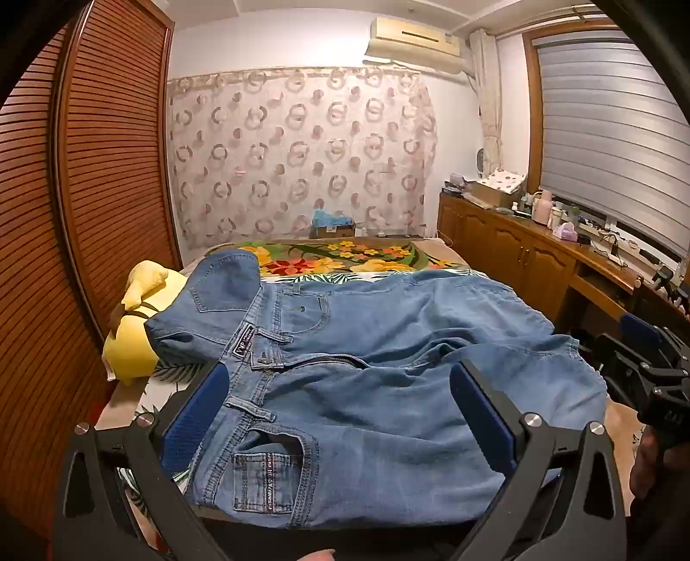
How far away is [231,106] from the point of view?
1.546 metres

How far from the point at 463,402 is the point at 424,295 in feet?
1.213

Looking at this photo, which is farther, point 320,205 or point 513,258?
point 320,205

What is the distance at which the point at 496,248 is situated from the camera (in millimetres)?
1558

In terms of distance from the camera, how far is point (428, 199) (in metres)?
2.204

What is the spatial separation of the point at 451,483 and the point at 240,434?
203mm

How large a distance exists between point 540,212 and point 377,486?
72.89 inches

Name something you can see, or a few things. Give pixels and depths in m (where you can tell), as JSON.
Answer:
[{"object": "louvred wooden wardrobe", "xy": [86, 173]}, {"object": "bed", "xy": [345, 255], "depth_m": 1.355}, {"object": "yellow plush toy", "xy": [134, 328], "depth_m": 0.463}, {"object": "wooden cabinet", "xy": [518, 242], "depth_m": 1.347}]

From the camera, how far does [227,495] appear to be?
0.545ft

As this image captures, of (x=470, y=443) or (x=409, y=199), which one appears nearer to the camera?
(x=470, y=443)

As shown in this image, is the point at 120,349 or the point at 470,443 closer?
the point at 470,443

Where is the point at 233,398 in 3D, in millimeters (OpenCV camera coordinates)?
(-111, 113, 250)

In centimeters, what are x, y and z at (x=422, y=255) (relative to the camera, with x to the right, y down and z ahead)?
(45.1, -19.2, 137.2)

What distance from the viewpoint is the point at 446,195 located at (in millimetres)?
2095

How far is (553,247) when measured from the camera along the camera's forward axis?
107.1 centimetres

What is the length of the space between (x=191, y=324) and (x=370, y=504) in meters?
0.298

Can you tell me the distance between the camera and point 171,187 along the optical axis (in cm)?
171.7

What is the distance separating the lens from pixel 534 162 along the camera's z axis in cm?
139.7
